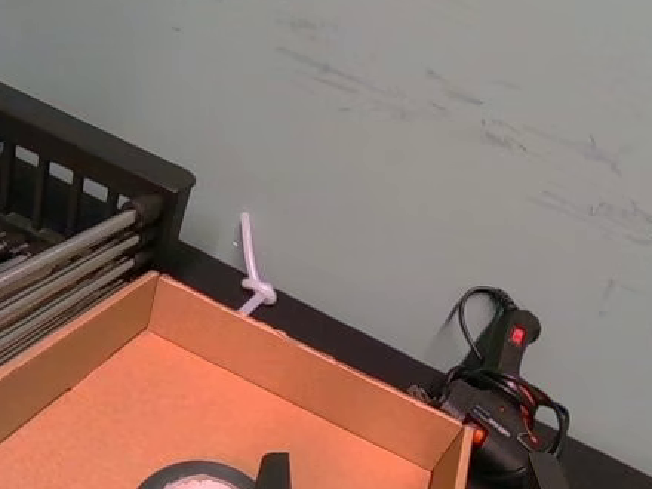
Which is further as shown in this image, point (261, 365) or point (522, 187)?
point (522, 187)

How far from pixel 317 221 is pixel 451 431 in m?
0.177

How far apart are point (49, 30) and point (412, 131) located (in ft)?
0.897

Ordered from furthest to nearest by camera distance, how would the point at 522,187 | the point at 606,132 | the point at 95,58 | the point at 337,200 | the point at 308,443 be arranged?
the point at 95,58 → the point at 337,200 → the point at 522,187 → the point at 606,132 → the point at 308,443

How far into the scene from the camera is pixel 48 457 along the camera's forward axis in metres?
0.259

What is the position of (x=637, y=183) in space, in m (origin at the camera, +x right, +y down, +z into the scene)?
(0.188, -0.038, 0.338)

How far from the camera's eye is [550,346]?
38.7 centimetres

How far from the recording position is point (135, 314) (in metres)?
0.331

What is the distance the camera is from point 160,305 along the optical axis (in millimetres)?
343

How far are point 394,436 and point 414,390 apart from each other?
0.039 metres

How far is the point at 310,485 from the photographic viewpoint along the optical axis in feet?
0.942

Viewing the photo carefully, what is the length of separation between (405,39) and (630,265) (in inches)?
7.85

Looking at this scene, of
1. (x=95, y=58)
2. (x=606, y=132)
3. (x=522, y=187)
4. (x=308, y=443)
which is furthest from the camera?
(x=95, y=58)

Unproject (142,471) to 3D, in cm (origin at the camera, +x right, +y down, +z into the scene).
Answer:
(-8.3, 10.3, 26.6)

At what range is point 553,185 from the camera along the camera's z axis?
0.355m

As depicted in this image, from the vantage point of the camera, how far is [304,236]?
424 mm

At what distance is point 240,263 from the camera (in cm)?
44.9

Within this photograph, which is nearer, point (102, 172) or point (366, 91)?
point (102, 172)

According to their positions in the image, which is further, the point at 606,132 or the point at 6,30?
the point at 6,30

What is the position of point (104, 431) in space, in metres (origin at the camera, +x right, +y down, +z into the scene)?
(-0.104, 0.089, 0.279)

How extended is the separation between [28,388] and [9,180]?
154 mm

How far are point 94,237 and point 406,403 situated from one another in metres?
0.178

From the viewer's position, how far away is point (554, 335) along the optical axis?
1.258ft
